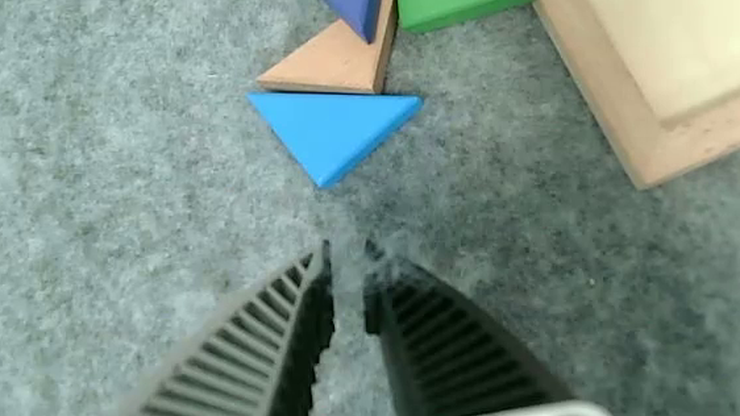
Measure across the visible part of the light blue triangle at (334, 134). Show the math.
True size: about 2.5 cm
Opposite edges: (333, 185), (335, 93)
Size in pixels = sqrt((335 - 333)^2 + (185 - 93)^2) = 92 px
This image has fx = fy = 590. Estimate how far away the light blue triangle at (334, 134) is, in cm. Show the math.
Depth = focal length * true size / size in pixels = 590 * 2.5 / 92 = 16.0 cm
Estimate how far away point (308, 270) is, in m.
0.120
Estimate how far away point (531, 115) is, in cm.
15.4
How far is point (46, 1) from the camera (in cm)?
20.4
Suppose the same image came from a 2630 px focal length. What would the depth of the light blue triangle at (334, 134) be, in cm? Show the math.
Depth = focal length * true size / size in pixels = 2630 * 2.5 / 92 = 71.5 cm
